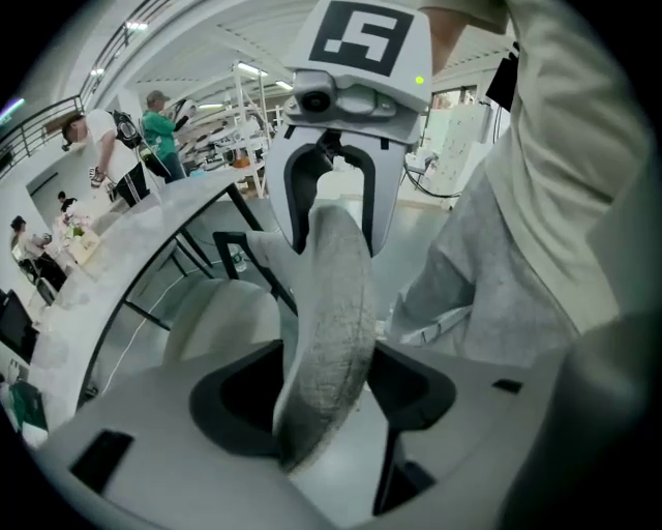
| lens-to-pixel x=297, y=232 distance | 14.3 cm |
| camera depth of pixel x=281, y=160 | 12.8 cm |
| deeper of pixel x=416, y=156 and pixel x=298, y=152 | Pixel x=416, y=156 |
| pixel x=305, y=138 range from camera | 12.4 cm |
